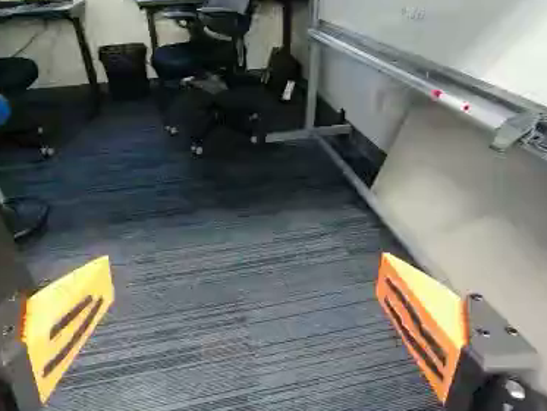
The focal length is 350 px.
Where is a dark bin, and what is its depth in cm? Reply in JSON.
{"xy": [123, 60], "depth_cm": 277.1}
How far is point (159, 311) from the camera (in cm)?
117.1
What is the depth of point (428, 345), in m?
0.134
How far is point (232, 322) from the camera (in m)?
1.131
